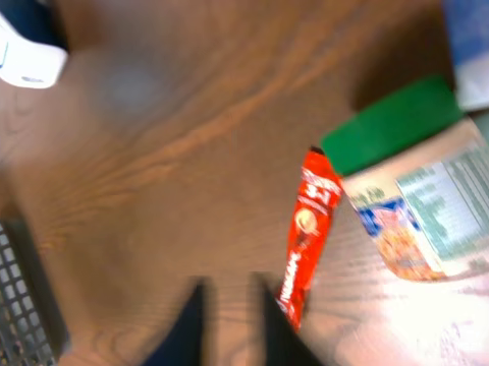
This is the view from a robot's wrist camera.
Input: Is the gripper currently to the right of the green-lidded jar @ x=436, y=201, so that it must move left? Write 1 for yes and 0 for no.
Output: 0
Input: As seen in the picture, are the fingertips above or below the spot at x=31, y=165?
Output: below
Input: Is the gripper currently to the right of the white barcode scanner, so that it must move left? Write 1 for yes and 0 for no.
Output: 1
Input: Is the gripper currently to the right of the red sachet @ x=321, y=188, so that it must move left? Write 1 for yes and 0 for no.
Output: 0
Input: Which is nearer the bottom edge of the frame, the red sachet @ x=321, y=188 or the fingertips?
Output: the fingertips
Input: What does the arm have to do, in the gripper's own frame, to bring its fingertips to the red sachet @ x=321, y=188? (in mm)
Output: right by 67 millimeters, down by 31 millimeters, forward by 140 millimeters
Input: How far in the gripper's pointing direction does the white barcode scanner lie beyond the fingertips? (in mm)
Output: 339 millimeters
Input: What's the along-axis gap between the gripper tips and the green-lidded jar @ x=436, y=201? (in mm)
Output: 50 millimeters
